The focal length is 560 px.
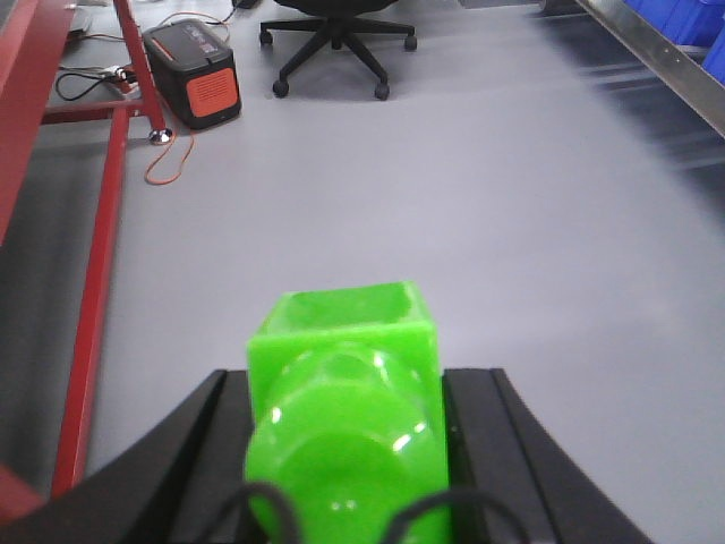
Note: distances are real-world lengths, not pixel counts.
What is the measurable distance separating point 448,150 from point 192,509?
6.171 ft

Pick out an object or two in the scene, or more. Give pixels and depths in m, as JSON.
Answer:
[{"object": "green block", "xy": [346, 339], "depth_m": 0.098}, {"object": "grey floor", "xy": [509, 204], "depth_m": 1.717}]

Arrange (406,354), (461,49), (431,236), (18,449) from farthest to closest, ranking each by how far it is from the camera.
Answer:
(461,49)
(431,236)
(18,449)
(406,354)

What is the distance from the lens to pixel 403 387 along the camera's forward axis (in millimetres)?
92

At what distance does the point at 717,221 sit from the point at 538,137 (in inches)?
23.49

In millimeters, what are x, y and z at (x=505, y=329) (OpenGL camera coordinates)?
(399, -207, -1412)

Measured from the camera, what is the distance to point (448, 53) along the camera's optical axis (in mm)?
2322

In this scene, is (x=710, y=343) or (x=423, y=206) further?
(x=423, y=206)

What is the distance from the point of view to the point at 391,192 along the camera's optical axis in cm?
175.3

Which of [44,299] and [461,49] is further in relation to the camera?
[461,49]

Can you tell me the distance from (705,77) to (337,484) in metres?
1.847

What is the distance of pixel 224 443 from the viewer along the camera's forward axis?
0.332 ft

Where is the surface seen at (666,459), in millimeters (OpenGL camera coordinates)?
(677, -450, -1193)

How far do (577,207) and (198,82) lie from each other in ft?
4.102

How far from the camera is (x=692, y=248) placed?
1598 millimetres

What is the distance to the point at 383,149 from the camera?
1896 millimetres

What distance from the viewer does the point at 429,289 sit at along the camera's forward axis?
4.887ft

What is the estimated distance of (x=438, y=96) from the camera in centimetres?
211.0
